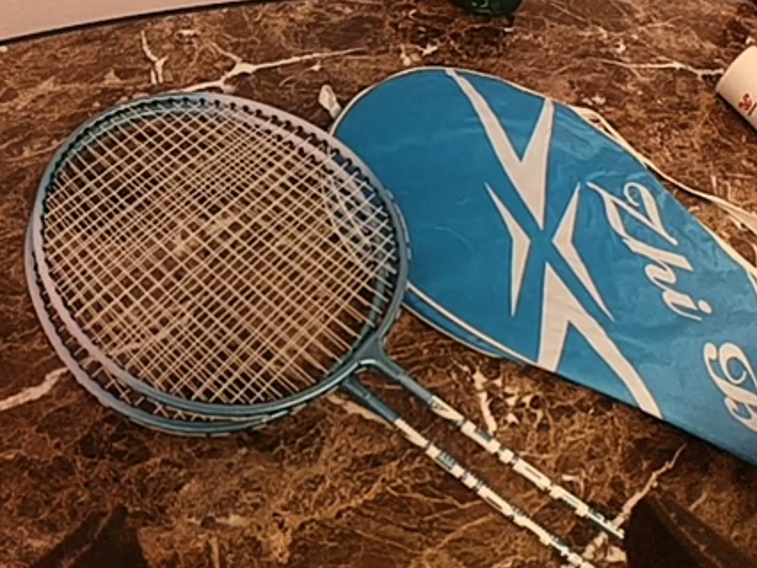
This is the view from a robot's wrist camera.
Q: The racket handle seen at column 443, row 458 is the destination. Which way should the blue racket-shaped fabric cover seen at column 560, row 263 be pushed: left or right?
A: left
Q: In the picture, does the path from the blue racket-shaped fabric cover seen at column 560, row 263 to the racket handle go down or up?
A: down
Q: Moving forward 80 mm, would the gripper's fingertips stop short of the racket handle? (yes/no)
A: Yes
